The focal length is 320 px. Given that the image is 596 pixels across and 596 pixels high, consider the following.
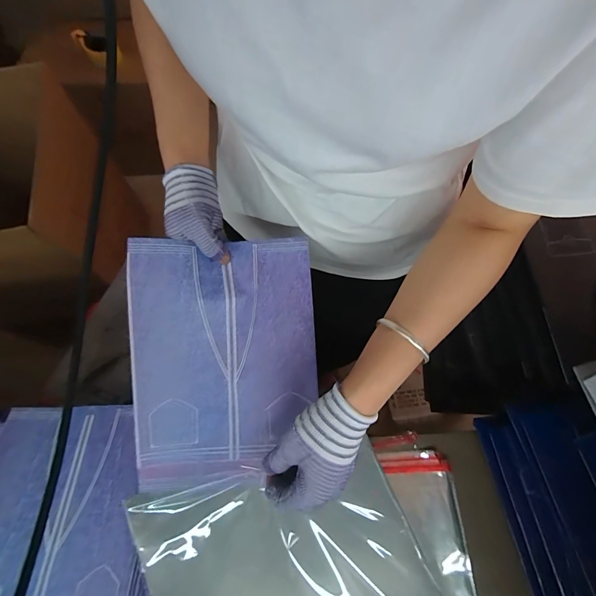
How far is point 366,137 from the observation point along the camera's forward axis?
0.230 meters

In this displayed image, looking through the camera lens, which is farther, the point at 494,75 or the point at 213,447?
the point at 213,447

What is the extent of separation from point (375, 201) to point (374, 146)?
0.128 metres

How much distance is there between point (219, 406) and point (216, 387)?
0.022m

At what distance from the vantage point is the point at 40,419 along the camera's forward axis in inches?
18.28

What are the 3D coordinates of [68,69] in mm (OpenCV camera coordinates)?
(-959, -954, 1366)

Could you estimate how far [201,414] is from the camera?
380 millimetres

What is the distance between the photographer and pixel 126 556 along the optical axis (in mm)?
374

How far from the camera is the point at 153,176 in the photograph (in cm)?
161.9

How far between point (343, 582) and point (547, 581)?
0.225m

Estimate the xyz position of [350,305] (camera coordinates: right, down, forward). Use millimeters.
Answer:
(130, 19, 788)

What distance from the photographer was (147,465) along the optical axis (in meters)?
0.368

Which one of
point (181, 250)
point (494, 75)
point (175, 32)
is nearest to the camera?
point (494, 75)

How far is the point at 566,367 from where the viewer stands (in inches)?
14.95

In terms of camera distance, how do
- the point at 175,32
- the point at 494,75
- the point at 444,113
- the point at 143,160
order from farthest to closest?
the point at 143,160, the point at 175,32, the point at 444,113, the point at 494,75

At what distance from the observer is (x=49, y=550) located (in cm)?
38.6

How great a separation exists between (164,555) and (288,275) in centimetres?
33.4

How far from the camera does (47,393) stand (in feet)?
2.429

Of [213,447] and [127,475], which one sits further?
[127,475]

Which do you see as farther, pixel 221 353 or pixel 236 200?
pixel 236 200

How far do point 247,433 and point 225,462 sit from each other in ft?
0.133

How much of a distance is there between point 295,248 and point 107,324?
65.1cm

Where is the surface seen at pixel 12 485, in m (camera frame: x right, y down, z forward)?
(-0.365, 0.240, 0.419)
